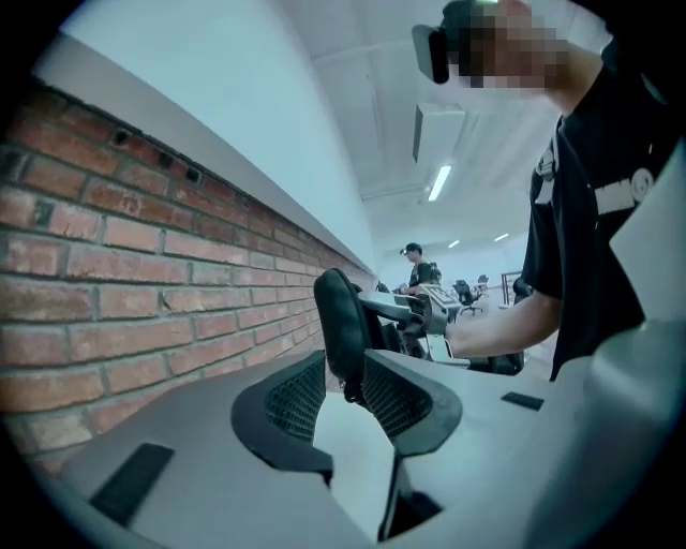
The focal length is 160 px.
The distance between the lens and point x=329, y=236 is 84.1 cm.
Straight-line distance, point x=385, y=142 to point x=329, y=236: 213.3 cm.
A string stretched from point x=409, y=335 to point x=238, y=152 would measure 46.6 cm.
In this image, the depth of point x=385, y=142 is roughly 192.1 cm.
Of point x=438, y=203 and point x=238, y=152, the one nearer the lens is point x=238, y=152.
